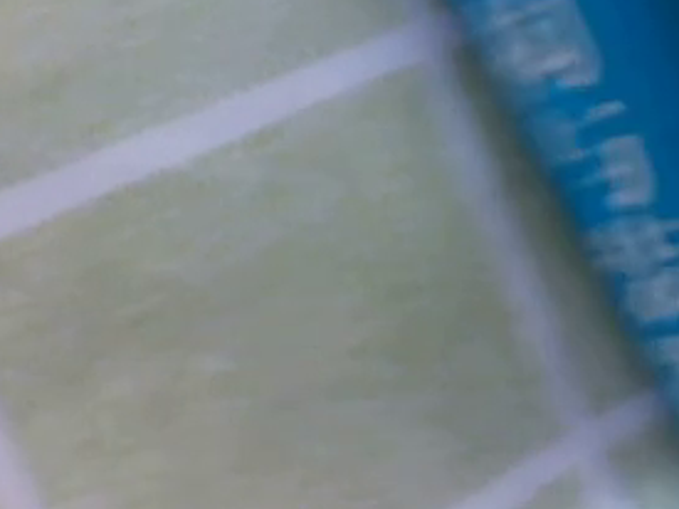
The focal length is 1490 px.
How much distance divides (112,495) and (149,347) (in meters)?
0.013

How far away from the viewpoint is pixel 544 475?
14.3 centimetres

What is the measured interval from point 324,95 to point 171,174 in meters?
0.017

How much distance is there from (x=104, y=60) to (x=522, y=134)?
4.2cm

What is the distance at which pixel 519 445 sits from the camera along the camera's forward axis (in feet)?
0.467

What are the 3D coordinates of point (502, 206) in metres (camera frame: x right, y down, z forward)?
(0.016, -0.005, 0.145)

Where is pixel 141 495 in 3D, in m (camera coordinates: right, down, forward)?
(-0.016, 0.020, 0.126)

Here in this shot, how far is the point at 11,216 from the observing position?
124 mm

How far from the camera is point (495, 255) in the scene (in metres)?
0.144

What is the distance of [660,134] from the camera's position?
0.136m

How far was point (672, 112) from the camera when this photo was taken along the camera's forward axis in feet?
0.444

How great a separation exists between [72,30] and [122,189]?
0.014 meters

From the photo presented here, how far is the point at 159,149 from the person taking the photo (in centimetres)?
13.0

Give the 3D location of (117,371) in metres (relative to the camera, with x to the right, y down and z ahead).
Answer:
(-0.019, 0.010, 0.126)

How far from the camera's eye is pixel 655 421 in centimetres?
14.9

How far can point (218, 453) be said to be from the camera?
0.424 feet

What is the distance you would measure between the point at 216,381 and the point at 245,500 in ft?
0.035
